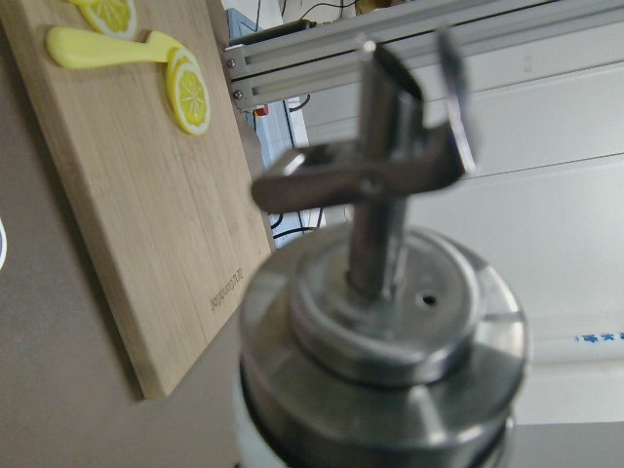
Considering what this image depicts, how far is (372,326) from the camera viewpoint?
0.121 metres

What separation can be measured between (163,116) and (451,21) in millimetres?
291

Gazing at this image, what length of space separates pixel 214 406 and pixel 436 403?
12.10 inches

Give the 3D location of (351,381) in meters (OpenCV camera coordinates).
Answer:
(0.010, 0.039, 0.119)

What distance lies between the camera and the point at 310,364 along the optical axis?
0.124 metres

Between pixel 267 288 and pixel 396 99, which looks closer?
pixel 396 99

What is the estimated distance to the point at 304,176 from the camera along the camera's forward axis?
0.395 feet

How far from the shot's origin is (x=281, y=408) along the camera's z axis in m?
0.118

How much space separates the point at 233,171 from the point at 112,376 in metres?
0.229

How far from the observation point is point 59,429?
0.233 metres

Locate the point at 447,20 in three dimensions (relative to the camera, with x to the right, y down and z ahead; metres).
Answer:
(0.130, -0.206, 0.437)

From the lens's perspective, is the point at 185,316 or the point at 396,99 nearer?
the point at 396,99

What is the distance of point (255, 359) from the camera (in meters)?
0.127

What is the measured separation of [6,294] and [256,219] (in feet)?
0.933

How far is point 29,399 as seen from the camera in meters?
0.219

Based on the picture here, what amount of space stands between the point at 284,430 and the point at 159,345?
0.201 m

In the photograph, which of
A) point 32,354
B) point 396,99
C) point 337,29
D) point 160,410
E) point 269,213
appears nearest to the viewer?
point 396,99

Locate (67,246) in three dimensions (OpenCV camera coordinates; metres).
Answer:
(-0.139, 0.008, 0.255)

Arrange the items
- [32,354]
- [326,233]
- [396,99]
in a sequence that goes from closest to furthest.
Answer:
1. [396,99]
2. [326,233]
3. [32,354]

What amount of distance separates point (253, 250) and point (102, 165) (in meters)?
0.216

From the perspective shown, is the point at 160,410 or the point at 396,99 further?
the point at 160,410

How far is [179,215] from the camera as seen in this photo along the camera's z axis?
1.119ft

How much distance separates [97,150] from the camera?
26.5cm
